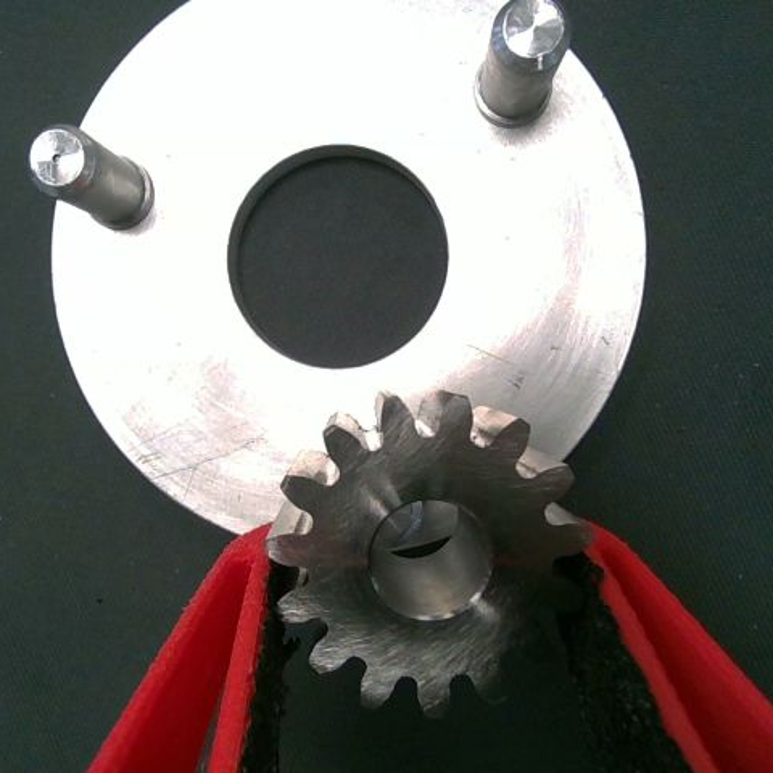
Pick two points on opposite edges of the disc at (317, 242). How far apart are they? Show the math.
Real size: about 13.5 cm
Edge pixels: (56, 303), (633, 169)
Size in the image = sqrt((633 - 56)^2 + (303 - 169)^2) = 592 px
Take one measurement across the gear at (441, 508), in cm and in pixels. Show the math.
Real size: about 3.9 cm
Edge pixels: (334, 669), (504, 414)
Size in the image = sqrt((504 - 334)^2 + (669 - 414)^2) = 306 px
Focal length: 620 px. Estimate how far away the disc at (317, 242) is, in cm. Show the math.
Depth = focal length * real size / size in the image = 620 * 13.5 / 592 = 14.1 cm
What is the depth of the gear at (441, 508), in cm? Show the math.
Depth = focal length * real size / size in the image = 620 * 3.9 / 306 = 7.9 cm
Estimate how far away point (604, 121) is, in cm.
13.4
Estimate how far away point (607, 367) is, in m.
0.14
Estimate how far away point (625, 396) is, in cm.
14.2
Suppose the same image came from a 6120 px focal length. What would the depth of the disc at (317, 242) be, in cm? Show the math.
Depth = focal length * real size / size in the image = 6120 * 13.5 / 592 = 139.6 cm
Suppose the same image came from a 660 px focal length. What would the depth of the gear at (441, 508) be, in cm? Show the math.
Depth = focal length * real size / size in the image = 660 * 3.9 / 306 = 8.4 cm
